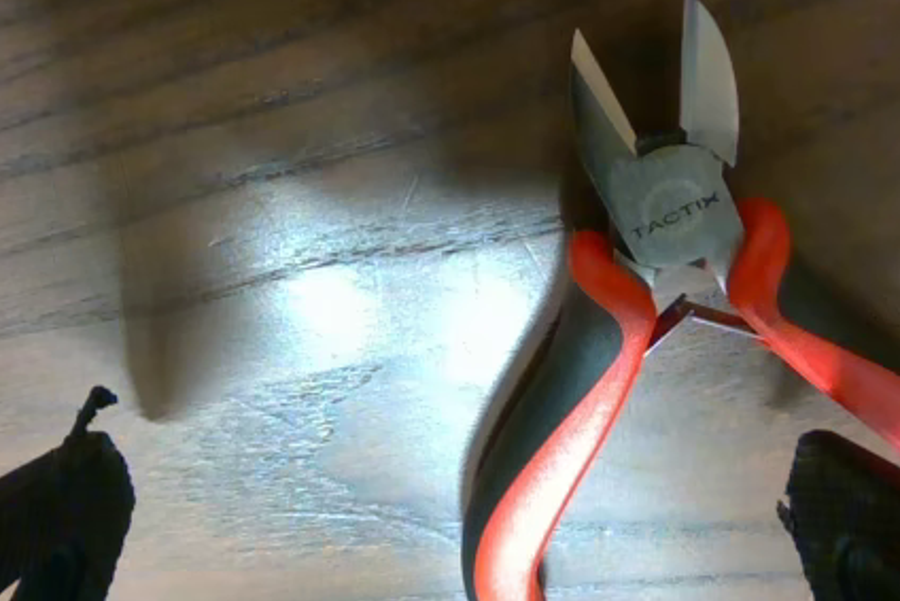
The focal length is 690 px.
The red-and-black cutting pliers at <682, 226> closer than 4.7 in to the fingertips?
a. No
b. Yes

b

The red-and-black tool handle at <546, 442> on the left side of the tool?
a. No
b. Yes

a

